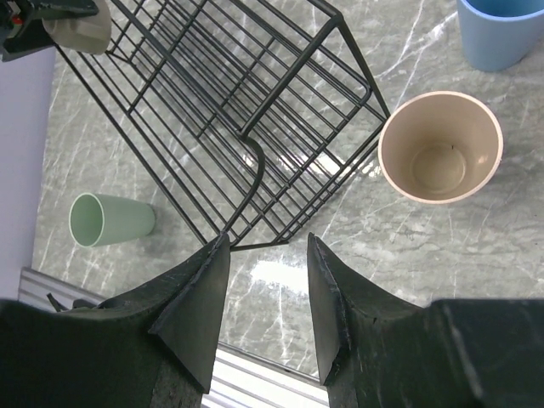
Query: I'd like to know the width of the pale-green cup at (103, 220). In inches, please. Tell me briefly.
Result: It measures about 2.6 inches.
Query: I'm trying to tell which is farther from the camera, the pale-green cup at (103, 220) or the beige cup at (440, 144). Tell me briefly.
Result: The pale-green cup is further away.
